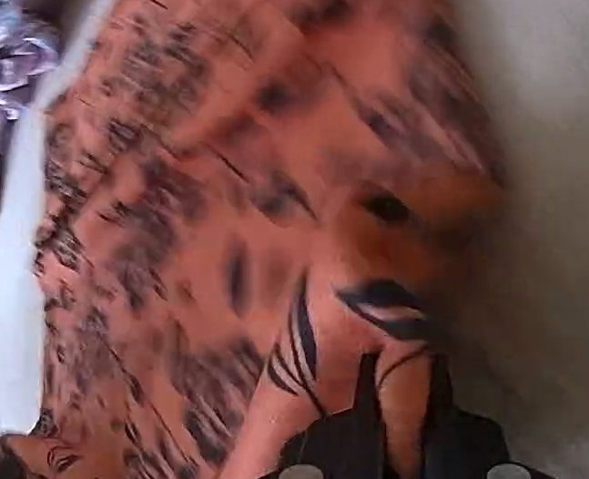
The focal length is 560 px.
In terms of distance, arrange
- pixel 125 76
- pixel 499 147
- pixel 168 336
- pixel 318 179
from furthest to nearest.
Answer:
pixel 125 76, pixel 168 336, pixel 318 179, pixel 499 147

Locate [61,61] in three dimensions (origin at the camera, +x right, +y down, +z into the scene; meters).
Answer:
(-0.338, -0.243, 0.724)

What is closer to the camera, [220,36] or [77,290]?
[220,36]

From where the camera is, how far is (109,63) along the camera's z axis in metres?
0.437

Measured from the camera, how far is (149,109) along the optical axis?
0.334m

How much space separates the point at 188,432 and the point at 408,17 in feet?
0.645

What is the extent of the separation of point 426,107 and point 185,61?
18.2cm

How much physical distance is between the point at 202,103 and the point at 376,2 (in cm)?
10.9

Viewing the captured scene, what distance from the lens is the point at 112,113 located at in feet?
1.297

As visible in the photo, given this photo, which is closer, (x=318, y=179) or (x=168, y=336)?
(x=318, y=179)

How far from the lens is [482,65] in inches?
6.91

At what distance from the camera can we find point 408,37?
183 millimetres

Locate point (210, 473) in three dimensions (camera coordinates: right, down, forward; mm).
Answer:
(-39, 100, 228)

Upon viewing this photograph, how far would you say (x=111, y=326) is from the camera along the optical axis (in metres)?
0.339

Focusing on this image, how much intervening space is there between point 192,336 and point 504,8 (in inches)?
7.45

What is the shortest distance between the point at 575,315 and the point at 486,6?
0.365 ft

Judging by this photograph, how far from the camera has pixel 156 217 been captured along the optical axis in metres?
0.306

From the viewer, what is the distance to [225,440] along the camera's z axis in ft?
0.725

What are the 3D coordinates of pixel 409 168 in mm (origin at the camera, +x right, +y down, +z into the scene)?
(35, -22, 172)

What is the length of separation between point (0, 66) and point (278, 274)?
28.96 inches

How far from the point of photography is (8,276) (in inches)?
29.91

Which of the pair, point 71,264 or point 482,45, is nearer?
point 482,45

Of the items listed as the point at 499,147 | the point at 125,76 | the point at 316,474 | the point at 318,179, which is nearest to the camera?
the point at 316,474
